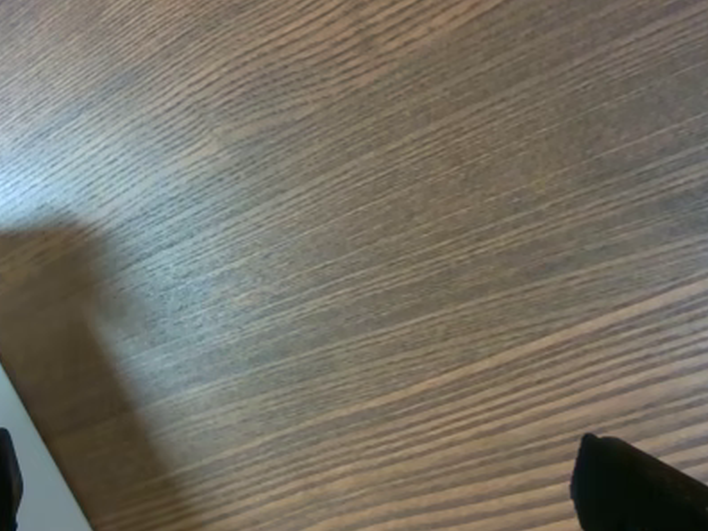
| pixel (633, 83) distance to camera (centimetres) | 20.5 |
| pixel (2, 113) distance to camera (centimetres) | 26.1 |
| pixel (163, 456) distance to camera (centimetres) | 28.2 |
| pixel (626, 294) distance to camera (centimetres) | 22.1 |
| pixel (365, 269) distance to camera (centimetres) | 24.0 |
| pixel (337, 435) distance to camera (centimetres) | 25.9 |
